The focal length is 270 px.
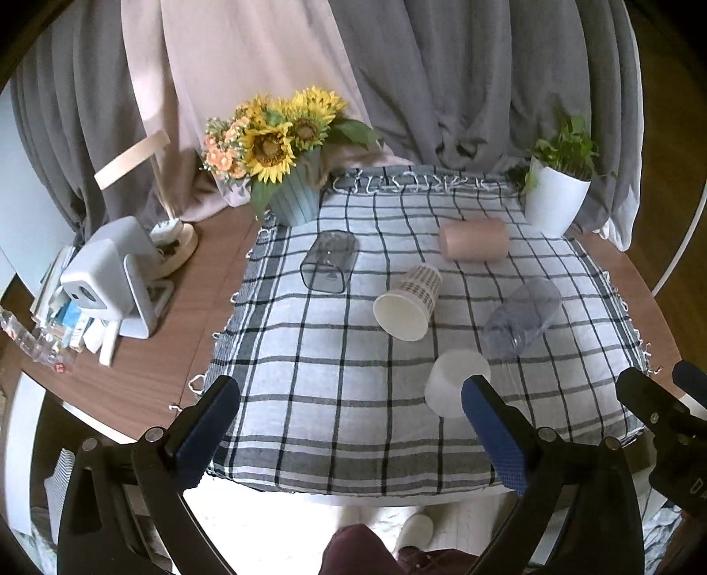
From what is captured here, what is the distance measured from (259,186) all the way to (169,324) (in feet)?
0.965

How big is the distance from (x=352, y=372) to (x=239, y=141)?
1.206 ft

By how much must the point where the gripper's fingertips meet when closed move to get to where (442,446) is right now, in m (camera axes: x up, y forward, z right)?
(-0.126, 0.126, 0.103)

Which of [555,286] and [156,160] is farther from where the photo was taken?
[156,160]

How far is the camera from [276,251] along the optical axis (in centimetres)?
50.2

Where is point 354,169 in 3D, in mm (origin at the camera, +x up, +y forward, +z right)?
(312, 597, 10)

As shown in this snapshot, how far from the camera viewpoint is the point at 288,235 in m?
0.533

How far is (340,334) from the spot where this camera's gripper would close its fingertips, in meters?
0.239

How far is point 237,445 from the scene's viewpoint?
27.5 cm

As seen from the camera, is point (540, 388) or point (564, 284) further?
point (564, 284)

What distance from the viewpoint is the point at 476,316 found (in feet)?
1.189

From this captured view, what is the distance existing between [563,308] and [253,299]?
514mm

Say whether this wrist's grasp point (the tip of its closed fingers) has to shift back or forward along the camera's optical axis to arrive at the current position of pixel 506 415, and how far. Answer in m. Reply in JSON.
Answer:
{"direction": "back", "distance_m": 0.056}

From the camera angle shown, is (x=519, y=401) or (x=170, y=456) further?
(x=519, y=401)

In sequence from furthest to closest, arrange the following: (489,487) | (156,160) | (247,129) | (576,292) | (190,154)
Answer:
1. (190,154)
2. (156,160)
3. (576,292)
4. (247,129)
5. (489,487)

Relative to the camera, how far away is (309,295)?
16.44 inches

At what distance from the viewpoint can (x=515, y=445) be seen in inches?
2.43

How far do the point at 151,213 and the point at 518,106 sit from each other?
3.430ft

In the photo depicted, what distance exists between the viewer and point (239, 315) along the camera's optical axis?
0.407 metres

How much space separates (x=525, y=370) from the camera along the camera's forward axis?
0.976ft

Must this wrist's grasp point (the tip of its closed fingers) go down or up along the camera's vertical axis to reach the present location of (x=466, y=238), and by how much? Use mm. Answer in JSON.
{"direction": "up", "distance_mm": 133}

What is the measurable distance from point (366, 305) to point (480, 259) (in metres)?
0.210

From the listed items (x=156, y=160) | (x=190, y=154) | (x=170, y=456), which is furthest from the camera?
(x=190, y=154)

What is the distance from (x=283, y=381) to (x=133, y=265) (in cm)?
31.3

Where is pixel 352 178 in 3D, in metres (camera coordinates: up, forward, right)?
(0.289, 0.603, 0.005)

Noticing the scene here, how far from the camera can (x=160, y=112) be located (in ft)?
1.351

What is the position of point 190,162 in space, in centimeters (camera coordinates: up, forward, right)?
(37.4, 57.3, -43.4)
